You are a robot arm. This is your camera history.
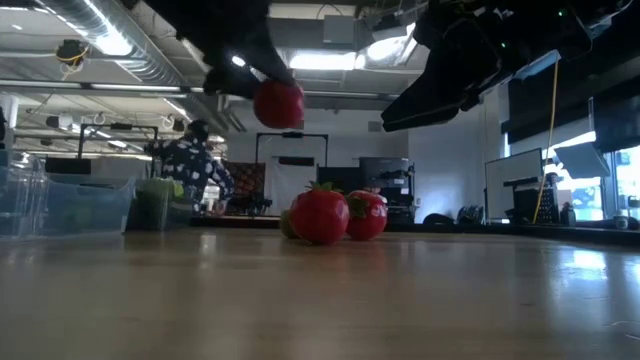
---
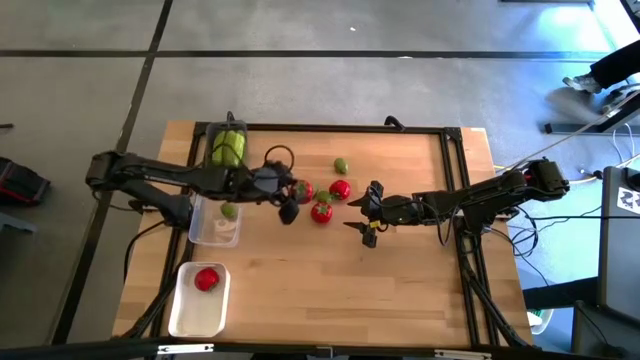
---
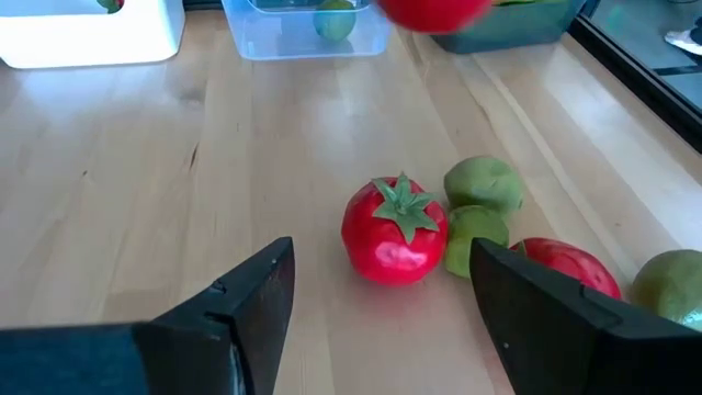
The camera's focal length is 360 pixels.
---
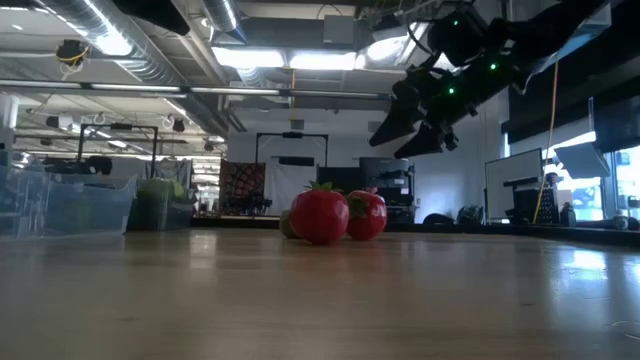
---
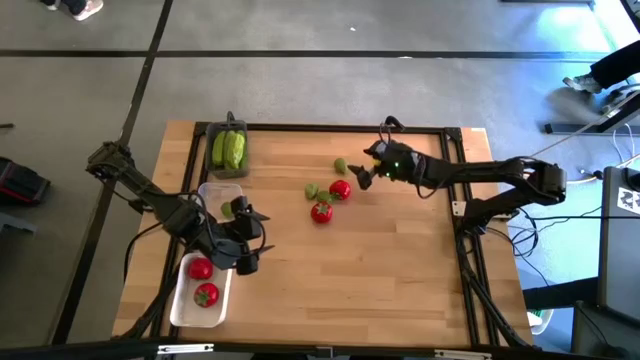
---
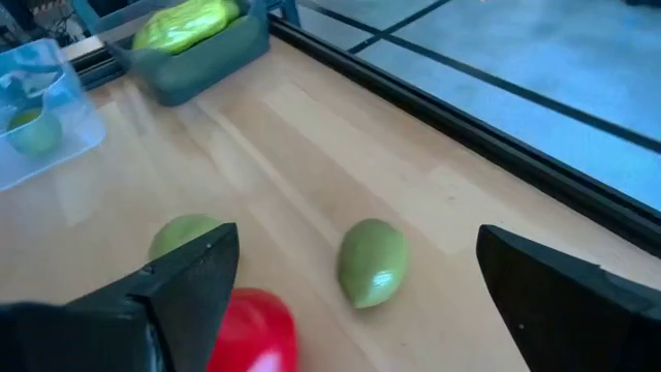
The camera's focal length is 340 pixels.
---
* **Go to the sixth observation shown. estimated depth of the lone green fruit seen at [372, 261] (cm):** 21.8
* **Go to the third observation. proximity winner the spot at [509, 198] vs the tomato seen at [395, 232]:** tomato seen at [395, 232]
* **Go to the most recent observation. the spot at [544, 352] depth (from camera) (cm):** 8.1
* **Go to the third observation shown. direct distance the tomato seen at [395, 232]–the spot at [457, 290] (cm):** 7.8
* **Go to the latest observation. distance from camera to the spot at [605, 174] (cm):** 123.6
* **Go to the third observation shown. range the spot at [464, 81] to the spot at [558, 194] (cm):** 17.1
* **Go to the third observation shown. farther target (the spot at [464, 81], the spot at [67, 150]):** spot at [464, 81]
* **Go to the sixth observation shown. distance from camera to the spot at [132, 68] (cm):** 40.7
